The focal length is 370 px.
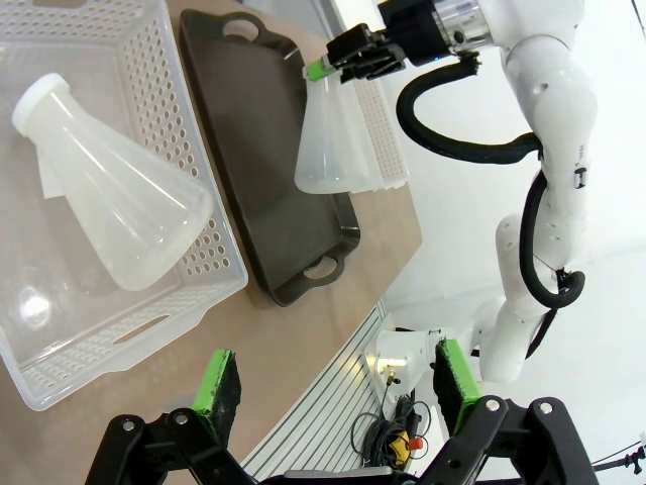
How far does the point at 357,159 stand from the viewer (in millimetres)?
447

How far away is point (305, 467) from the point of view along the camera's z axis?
642mm

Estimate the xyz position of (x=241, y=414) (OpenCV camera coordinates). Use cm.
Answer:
(-8.9, 18.3, 36.5)

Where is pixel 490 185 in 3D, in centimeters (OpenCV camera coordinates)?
(73.5, -27.3, 148.0)

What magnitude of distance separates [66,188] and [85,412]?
0.172 metres

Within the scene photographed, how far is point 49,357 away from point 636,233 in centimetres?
192.4

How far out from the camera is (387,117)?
826 millimetres

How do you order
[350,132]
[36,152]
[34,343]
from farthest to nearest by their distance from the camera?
1. [350,132]
2. [36,152]
3. [34,343]

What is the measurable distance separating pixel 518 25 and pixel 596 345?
5.730ft

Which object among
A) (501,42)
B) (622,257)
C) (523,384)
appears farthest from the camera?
(523,384)

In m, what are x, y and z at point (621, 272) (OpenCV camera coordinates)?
(1.389, 0.115, 1.296)

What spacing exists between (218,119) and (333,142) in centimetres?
14.7

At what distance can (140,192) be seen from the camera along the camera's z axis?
0.759 feet

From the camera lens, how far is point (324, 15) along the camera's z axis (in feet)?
3.851

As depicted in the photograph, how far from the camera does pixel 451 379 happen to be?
12.2 cm

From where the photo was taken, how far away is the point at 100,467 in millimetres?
74

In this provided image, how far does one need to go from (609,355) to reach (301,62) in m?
1.892

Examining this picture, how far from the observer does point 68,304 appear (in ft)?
0.761

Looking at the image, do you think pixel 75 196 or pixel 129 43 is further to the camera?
pixel 129 43

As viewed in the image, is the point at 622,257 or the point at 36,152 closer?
the point at 36,152

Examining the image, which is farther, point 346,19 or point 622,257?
point 622,257

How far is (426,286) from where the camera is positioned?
1735mm

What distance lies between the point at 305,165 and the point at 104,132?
269 mm
